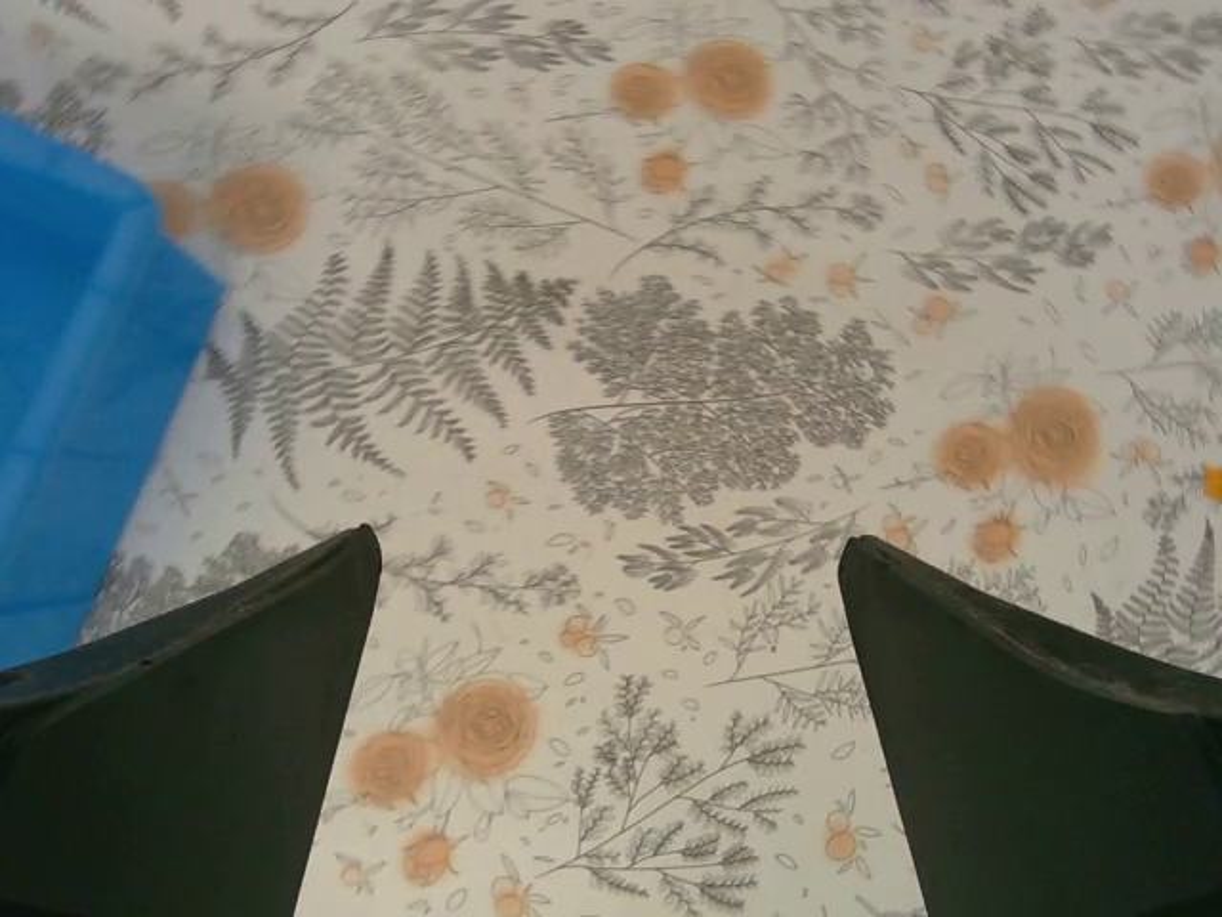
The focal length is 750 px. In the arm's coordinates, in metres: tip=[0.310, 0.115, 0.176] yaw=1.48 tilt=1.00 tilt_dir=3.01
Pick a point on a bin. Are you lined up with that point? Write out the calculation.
Bin: at (86, 421)
Where the gripper would land if it went straight down: (586, 551)
Offset right in the image: about -0.164 m
Offset up in the image: about 0.040 m
Image right, in the arm's axes = (cos(yaw), sin(yaw)) = (cos(1.48), sin(1.48)) = (0.091, 0.996)
Image up, in the arm's axes = (-sin(yaw), cos(yaw)) = (-0.996, 0.091)
Move = offset right * image right + offset up * image up = -0.164 * (0.091, 0.996) + 0.040 * (-0.996, 0.091) = (-0.055, -0.160) m
Goal = tip + move = (0.310, 0.115) + (-0.055, -0.160) = (0.255, -0.045) m
Distance to move = sqrt((-0.055)^2 + (-0.160)^2) = 0.169 m
Lined up (within 0.02 m)? 0.169 >= 0.02, so no
